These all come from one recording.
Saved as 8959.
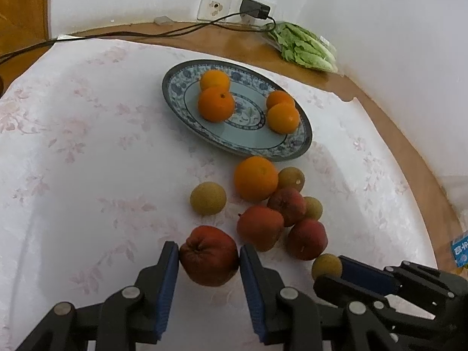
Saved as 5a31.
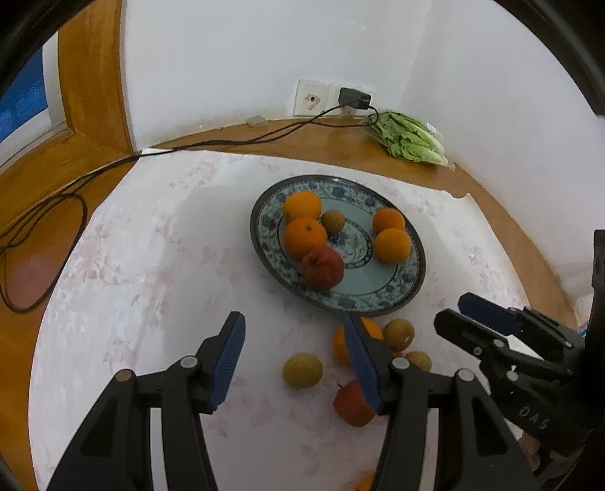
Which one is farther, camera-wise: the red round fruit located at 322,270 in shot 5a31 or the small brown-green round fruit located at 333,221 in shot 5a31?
small brown-green round fruit
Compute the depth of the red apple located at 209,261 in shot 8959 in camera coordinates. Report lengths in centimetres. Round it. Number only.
11
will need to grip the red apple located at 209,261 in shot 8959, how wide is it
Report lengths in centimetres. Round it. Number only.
3
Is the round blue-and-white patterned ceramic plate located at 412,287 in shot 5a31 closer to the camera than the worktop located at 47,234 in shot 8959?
no
